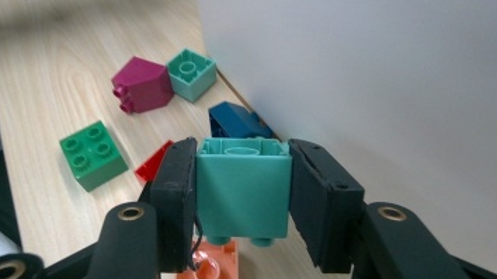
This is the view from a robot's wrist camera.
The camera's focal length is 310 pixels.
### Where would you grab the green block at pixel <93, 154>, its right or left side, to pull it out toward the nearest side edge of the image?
left

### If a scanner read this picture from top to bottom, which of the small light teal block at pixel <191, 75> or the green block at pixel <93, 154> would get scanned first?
the small light teal block

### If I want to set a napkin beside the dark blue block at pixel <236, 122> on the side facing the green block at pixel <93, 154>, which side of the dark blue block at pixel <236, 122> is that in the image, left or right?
left

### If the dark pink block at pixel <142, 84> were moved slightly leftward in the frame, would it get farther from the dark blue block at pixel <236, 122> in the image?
yes

